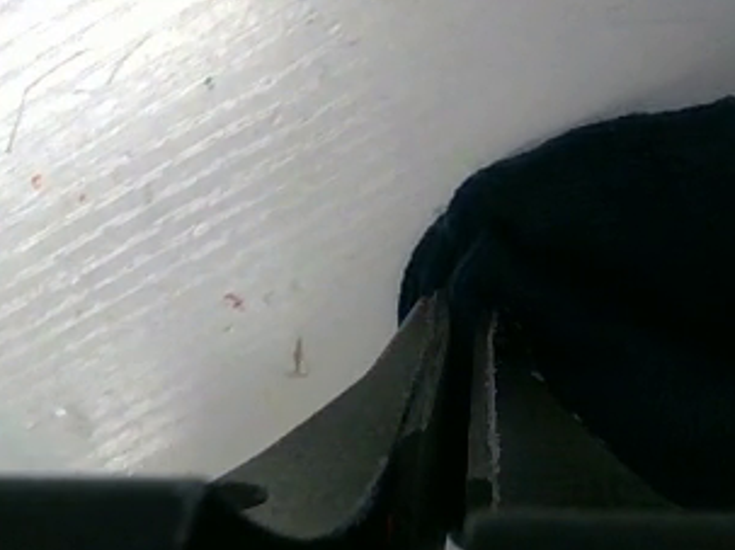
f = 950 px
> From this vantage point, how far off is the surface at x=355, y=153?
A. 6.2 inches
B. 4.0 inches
A
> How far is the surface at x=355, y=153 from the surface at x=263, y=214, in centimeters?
1.9 centimeters
